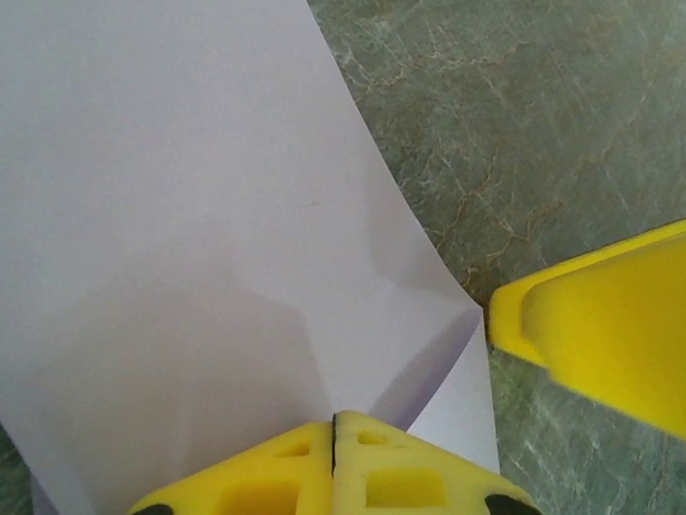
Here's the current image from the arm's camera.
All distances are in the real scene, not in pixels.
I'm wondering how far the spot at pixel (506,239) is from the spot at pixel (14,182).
~128 millimeters
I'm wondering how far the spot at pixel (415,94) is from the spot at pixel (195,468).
~110 millimeters
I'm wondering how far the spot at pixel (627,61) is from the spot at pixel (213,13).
~229 millimeters
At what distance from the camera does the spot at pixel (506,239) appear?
~154 millimeters
